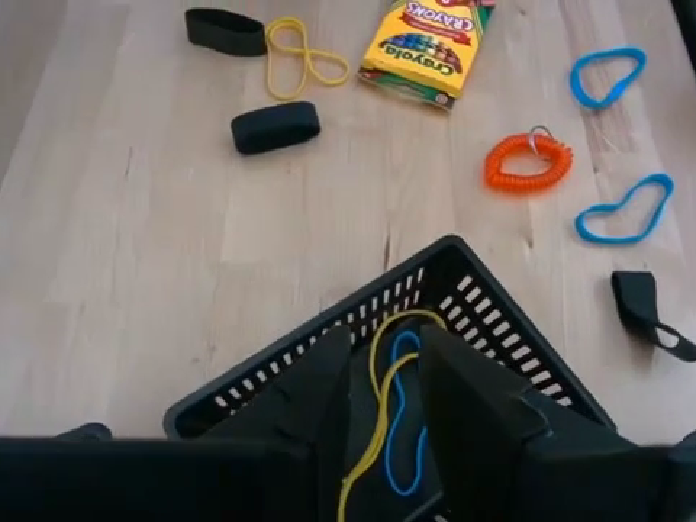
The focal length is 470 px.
**If this photo were printed on thin paper and viewed from the front, which side would the black clip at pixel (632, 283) be on, left or right?**
right

**If the black clip were slid left in the camera's view with the gripper held still, would the two get closer?**
yes

